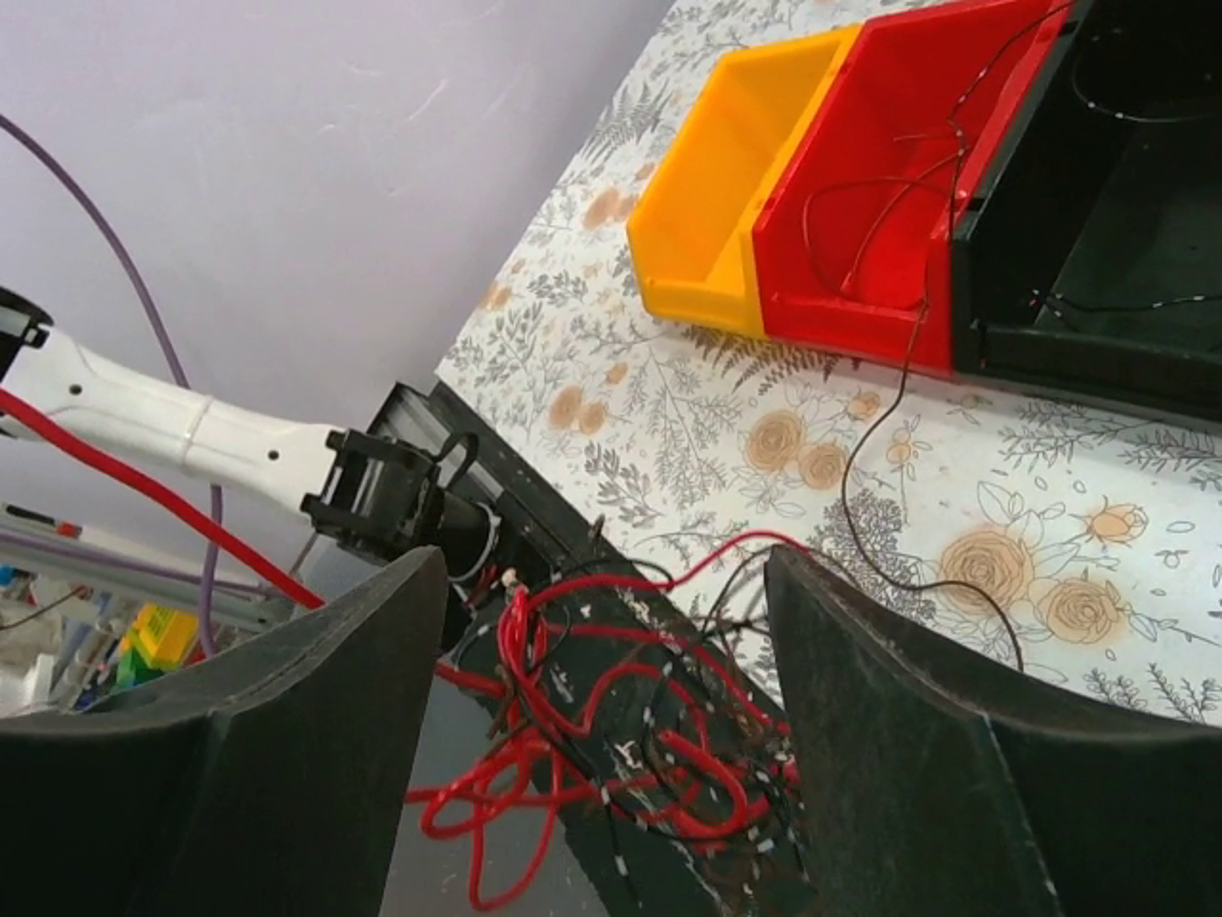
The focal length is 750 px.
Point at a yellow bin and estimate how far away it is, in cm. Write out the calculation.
Position in the image: (753, 113)
Endpoints: (683, 320), (769, 46)
Apparent size = √((769 − 683)² + (320 − 46)²) = 287 px
True size ≈ 18.2 cm
Distance = focal length × true size ÷ apparent size = 750 × 18.2 ÷ 287 = 47.6 cm
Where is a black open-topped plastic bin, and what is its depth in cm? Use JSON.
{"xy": [1089, 234], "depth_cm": 35.5}
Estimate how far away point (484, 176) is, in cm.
81.2
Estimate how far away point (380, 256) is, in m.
0.790
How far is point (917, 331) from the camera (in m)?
0.353
